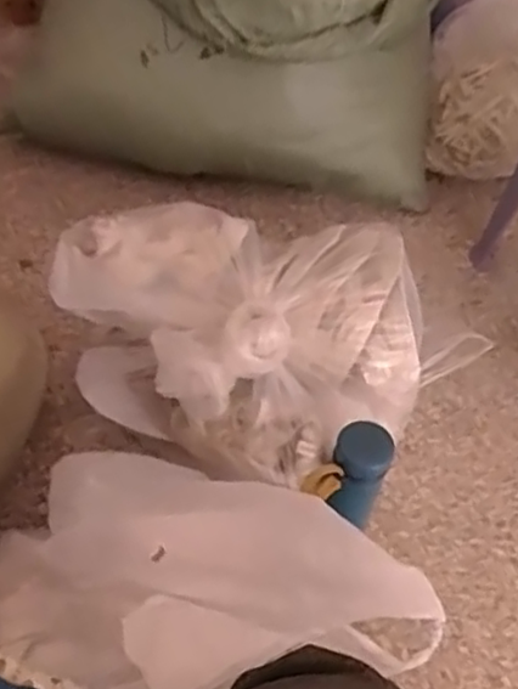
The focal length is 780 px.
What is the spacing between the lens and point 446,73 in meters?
1.369

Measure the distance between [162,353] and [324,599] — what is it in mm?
358

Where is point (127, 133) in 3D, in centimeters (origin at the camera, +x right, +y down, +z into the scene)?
(-22.0, -34.8, 136.4)

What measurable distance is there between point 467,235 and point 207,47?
1.707 feet

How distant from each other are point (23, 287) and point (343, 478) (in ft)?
2.190

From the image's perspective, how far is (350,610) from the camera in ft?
2.106

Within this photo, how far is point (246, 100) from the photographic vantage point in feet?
4.166

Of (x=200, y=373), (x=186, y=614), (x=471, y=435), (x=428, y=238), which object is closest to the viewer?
(x=186, y=614)

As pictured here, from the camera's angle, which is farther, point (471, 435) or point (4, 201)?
point (4, 201)

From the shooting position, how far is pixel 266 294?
93.5cm

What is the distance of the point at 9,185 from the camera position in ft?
4.625

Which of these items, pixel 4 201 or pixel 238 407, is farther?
pixel 4 201

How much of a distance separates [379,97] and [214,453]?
645 millimetres

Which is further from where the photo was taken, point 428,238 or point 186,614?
point 428,238

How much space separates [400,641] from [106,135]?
95.3cm

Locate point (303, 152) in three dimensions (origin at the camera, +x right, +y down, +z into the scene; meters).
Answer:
(0.074, -0.306, 1.311)

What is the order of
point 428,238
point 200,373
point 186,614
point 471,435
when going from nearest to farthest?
point 186,614 → point 200,373 → point 471,435 → point 428,238

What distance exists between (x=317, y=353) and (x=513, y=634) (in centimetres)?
42.4

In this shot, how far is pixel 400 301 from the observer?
930 millimetres

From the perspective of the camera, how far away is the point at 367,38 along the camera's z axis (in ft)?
3.943

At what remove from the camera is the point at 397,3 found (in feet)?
3.929

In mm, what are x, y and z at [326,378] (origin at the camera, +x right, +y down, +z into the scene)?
(82, 44, 938)

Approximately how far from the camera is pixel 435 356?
3.802 ft
